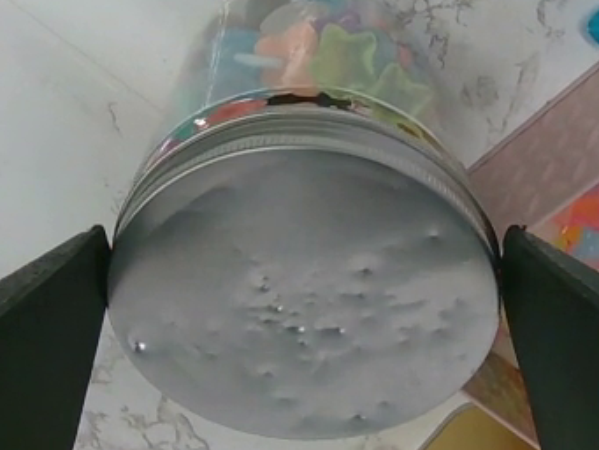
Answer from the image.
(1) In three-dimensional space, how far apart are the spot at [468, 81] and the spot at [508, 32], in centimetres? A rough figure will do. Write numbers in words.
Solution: two centimetres
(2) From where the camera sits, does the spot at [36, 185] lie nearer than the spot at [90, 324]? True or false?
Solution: false
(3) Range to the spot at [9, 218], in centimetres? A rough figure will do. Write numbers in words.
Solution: twenty-seven centimetres
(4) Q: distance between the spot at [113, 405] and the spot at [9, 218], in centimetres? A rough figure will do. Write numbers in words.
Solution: eleven centimetres
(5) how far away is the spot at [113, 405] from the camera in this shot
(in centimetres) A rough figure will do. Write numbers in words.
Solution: thirty-three centimetres
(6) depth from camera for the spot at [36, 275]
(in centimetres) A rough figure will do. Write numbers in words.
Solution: twelve centimetres
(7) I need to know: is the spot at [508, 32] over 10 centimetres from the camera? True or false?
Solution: true
